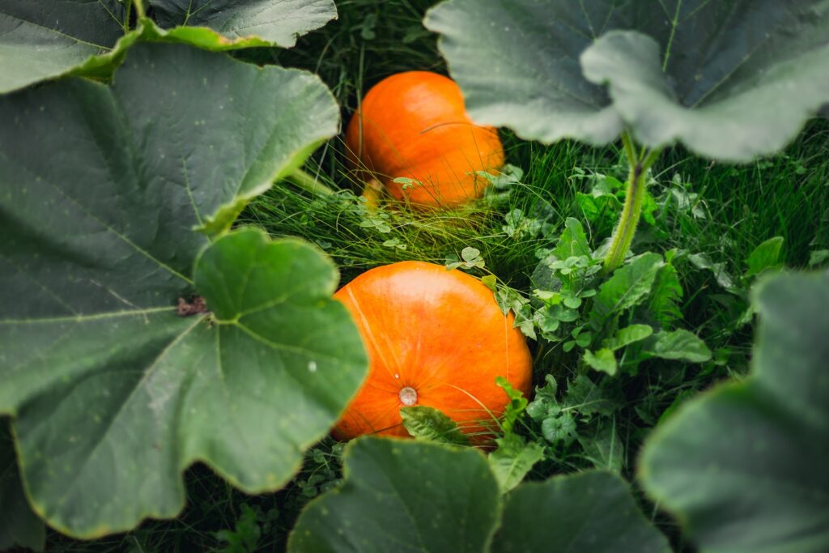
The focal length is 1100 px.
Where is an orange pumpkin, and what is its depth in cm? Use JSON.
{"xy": [430, 349], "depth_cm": 121.7}
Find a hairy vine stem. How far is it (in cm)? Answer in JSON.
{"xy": [630, 202], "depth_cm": 111.3}
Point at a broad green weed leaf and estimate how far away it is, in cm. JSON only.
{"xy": [625, 287], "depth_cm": 118.2}
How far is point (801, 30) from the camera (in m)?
1.061
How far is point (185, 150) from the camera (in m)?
1.135
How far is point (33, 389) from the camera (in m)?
1.035
